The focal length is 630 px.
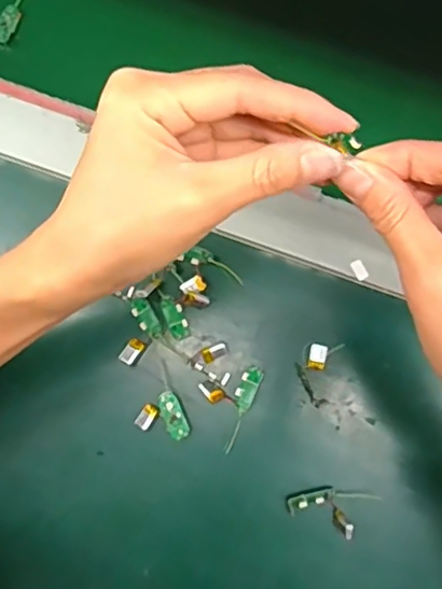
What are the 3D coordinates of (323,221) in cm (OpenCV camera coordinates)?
(6.7, -4.7, 39.8)

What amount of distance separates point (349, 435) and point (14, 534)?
0.689ft

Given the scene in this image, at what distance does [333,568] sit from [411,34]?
17.08 inches

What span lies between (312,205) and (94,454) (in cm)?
20.4

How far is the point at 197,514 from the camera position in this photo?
0.377m

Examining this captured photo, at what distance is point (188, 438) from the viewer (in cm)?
38.2

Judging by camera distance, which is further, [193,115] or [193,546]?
[193,546]

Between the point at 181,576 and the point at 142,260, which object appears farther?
the point at 181,576

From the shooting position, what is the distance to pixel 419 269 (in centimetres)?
22.3

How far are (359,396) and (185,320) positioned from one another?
116 mm

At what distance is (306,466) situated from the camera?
1.229 ft

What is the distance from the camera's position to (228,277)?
15.44 inches

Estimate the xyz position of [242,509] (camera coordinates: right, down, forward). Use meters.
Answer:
(0.013, 0.125, 0.375)

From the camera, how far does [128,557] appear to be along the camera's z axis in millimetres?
379

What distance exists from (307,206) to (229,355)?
0.108 m

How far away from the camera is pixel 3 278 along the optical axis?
255 mm

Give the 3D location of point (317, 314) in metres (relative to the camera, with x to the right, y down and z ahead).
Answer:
(0.060, 0.012, 0.385)

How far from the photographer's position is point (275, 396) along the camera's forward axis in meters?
0.381

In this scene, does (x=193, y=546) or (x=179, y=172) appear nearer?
(x=179, y=172)

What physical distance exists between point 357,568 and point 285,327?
0.473ft

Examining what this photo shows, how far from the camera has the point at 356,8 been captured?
513 millimetres
